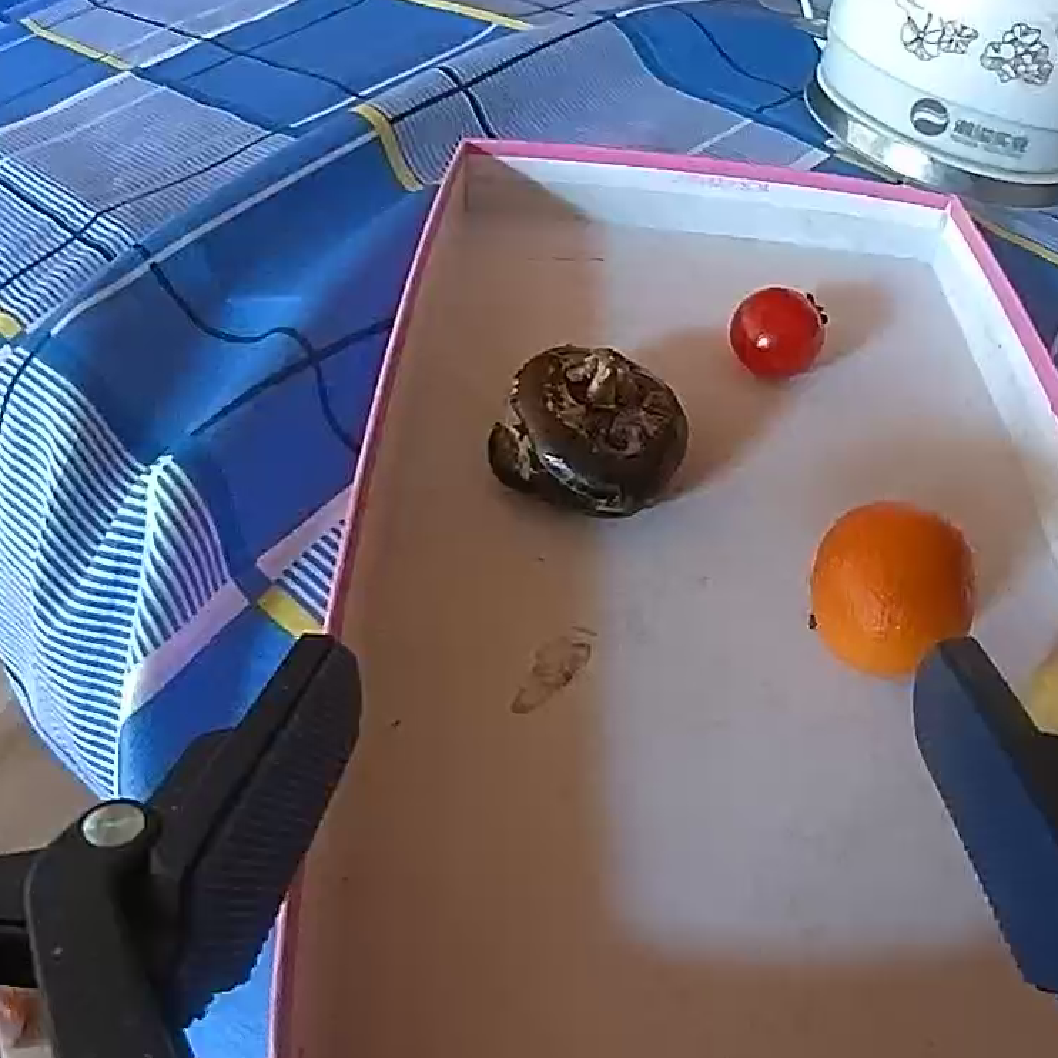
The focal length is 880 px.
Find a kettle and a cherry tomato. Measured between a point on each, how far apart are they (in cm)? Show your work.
Kettle: pixel (988, 16), depth ≈ 32.7 cm
Cherry tomato: pixel (783, 324), depth ≈ 25.5 cm
Difference in the image plane ≈ 17.9 cm
Depth difference = 32.7 - 25.5 = 7.2 cm
Straight-line distance = sqrt(difference in the image plane^2 + depth difference^2) = sqrt(17.9^2 + 7.2^2) = 19.3 cm
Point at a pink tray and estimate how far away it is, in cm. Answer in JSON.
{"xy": [656, 943], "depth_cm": 14.6}
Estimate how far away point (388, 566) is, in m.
0.19
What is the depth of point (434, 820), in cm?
15.8
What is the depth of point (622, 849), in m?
0.16
